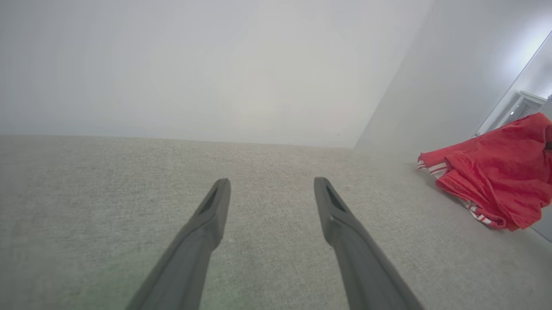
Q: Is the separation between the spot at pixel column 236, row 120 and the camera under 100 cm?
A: yes
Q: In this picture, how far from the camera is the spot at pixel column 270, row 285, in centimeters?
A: Somewhere near 13.6 cm.
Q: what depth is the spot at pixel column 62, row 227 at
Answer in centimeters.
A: 13.4 cm from the camera.
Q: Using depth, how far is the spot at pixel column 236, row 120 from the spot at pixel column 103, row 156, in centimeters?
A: The distance is about 31.4 cm.
